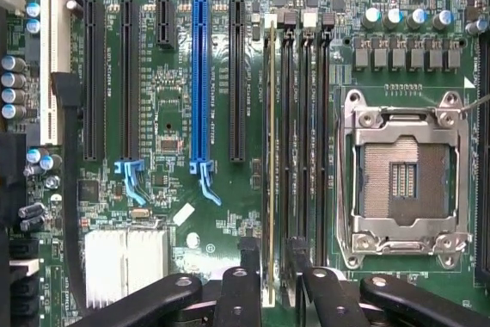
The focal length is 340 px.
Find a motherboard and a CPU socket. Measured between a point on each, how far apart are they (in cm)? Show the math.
Motherboard: pixel (280, 83), depth ~ 19.4 cm
CPU socket: pixel (402, 167), depth ~ 19.4 cm
Offset in the image plane ~ 8.5 cm
Depth offset = 19.4 - 19.4 = 0.0 cm
Total distance = sqrt(offset in the image plane**2 + depth offset**2) = sqrt(8.5**2 + 0.0**2) = 8.5 cm
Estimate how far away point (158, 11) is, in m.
0.189
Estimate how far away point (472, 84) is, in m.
0.195
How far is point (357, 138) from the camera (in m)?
0.190
